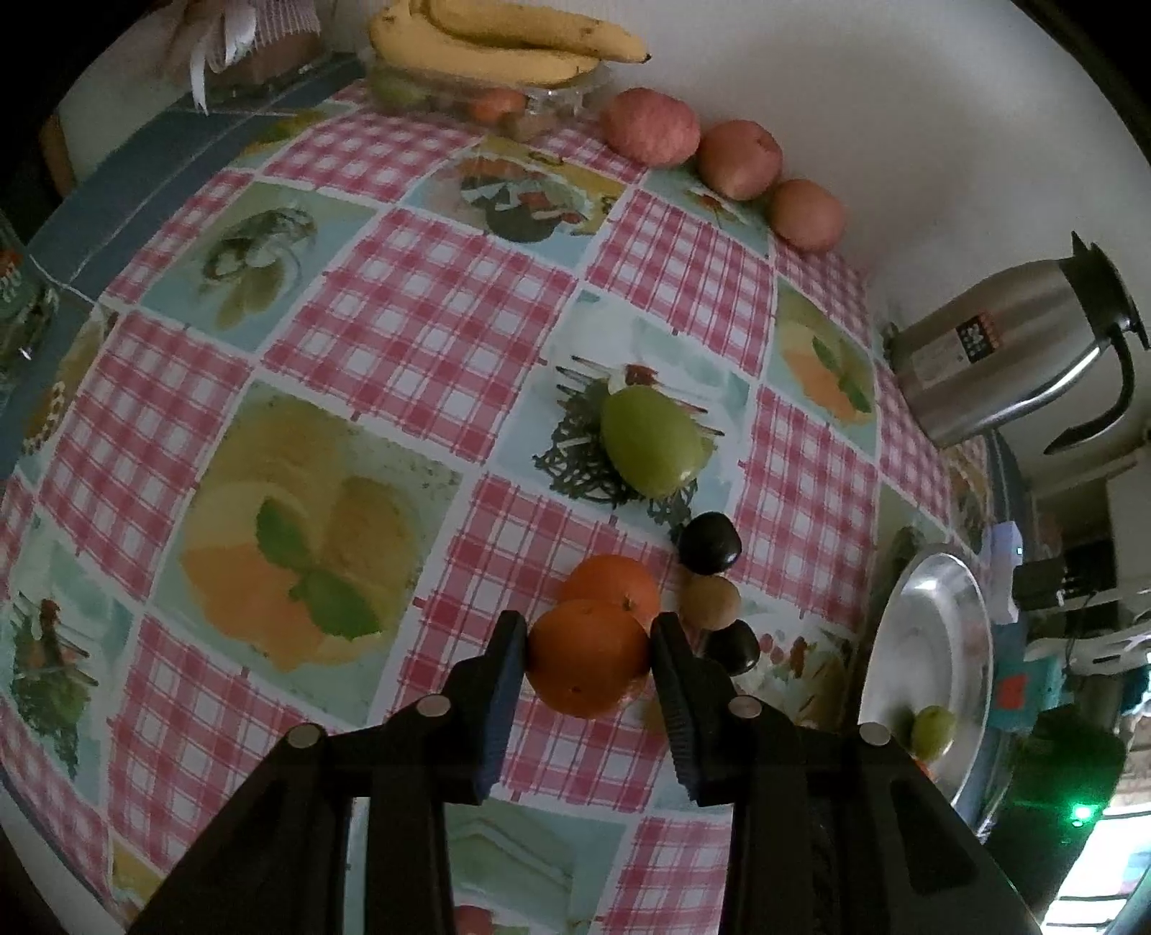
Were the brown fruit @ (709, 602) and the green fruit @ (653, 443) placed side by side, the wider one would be the green fruit.
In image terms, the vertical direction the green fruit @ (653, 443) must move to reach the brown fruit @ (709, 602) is down.
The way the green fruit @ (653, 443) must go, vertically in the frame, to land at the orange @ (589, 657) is down.
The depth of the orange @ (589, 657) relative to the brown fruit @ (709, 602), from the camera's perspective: closer.
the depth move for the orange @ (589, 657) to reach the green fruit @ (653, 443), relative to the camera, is farther
